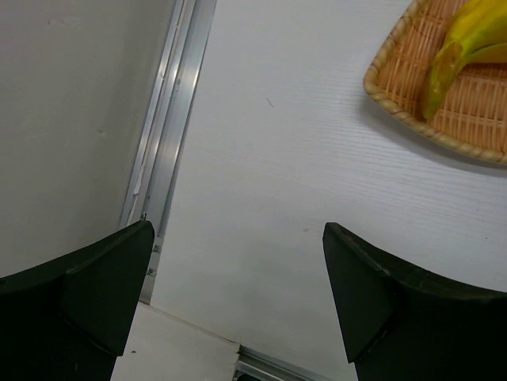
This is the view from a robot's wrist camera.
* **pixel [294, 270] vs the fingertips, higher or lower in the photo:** lower
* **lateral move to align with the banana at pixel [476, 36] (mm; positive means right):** 170
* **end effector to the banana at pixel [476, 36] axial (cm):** 14.9
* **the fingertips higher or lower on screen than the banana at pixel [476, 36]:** lower
